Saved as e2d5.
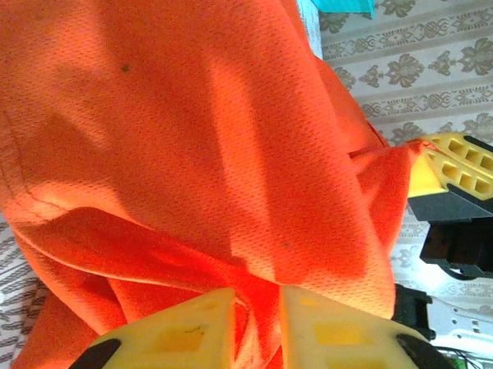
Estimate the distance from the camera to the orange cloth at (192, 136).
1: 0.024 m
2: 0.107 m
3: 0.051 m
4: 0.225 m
2: 0.107 m
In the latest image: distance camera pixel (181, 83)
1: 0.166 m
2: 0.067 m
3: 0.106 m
3: 0.106 m
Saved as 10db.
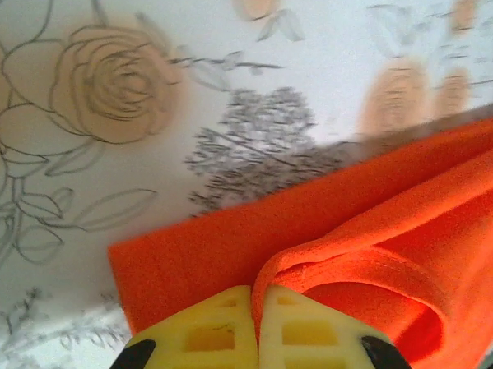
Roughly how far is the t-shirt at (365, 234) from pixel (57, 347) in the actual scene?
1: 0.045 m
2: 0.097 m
2: 0.097 m
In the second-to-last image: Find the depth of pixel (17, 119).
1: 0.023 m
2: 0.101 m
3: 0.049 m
2: 0.101 m
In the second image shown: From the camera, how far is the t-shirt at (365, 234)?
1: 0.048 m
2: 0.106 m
2: 0.106 m
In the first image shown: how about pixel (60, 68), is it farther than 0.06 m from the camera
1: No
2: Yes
2: Yes
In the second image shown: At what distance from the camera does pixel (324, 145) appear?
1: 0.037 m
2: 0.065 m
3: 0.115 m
3: 0.115 m
